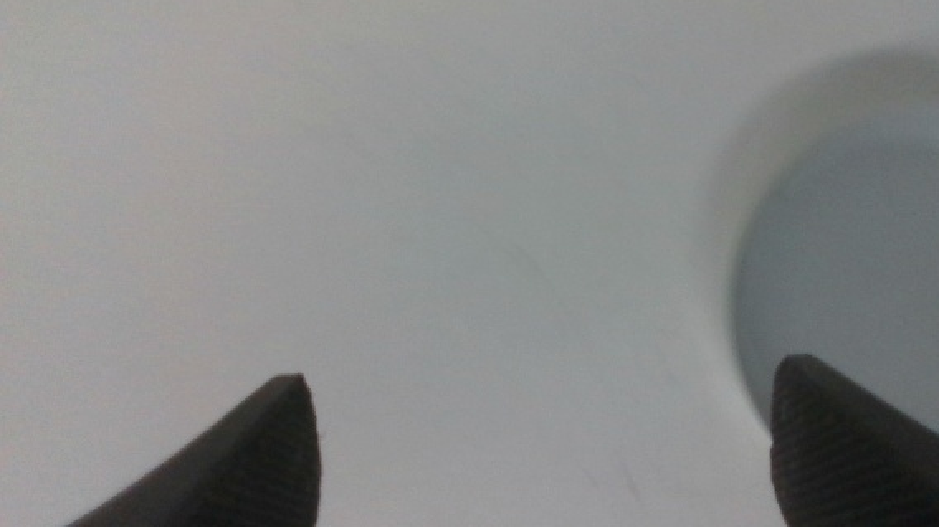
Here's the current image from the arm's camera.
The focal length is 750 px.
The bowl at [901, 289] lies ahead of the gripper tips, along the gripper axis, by 22 cm.
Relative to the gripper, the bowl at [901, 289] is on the right.
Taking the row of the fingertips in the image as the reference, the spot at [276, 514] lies below it.
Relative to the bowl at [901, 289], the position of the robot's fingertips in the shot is lower.
